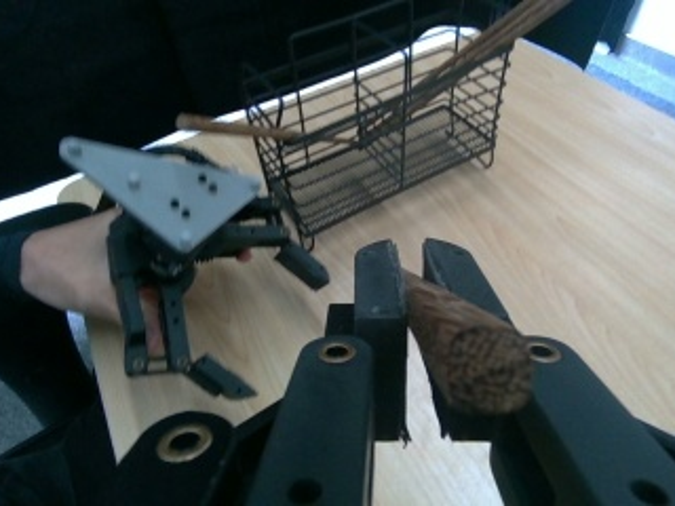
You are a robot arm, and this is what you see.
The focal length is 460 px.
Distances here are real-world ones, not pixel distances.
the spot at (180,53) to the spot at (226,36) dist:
12.8 centimetres
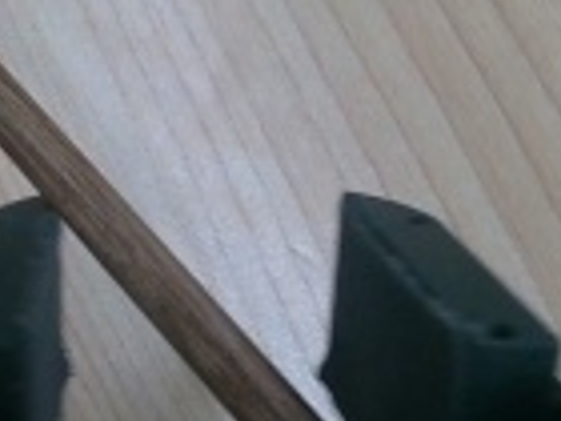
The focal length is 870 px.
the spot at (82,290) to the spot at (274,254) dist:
3.4 centimetres
